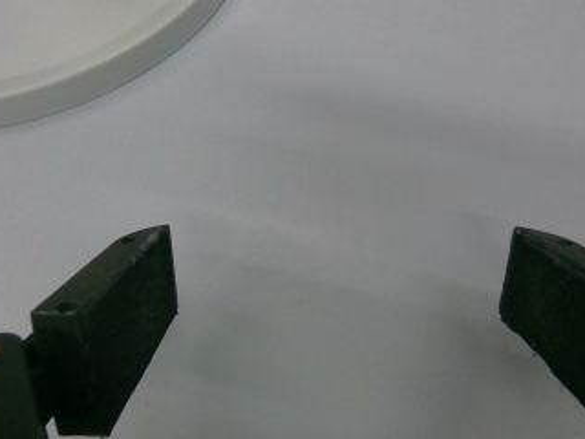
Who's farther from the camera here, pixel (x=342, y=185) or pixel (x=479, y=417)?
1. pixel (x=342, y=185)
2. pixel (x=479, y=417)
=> 1
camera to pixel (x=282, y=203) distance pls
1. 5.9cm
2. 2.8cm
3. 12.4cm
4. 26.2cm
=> 3
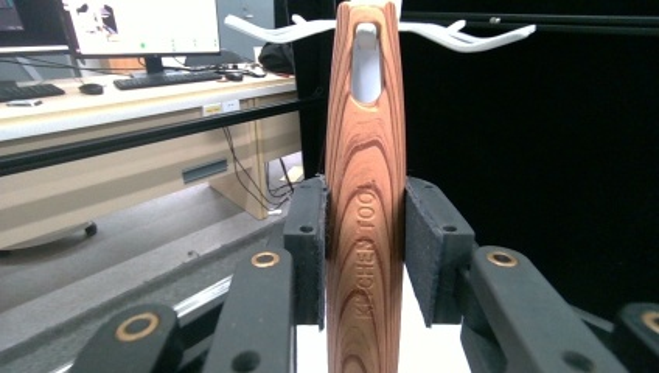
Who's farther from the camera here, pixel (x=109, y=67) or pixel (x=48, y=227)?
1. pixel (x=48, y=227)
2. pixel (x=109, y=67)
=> 2
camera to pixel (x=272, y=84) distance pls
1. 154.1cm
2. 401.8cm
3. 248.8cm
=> 1
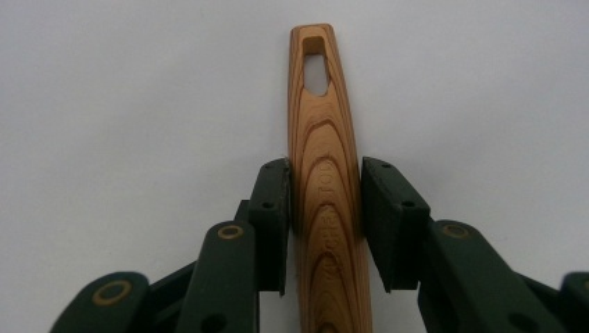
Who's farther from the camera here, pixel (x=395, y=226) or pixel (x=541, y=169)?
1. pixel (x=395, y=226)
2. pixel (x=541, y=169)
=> 2
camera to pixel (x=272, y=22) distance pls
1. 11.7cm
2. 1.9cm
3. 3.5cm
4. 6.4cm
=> 1
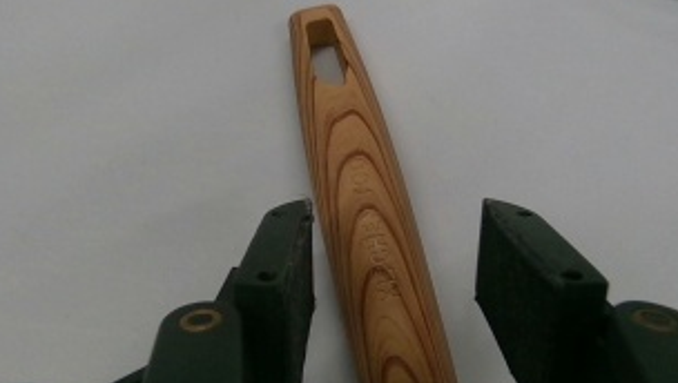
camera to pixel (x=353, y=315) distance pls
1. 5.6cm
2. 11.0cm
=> 2
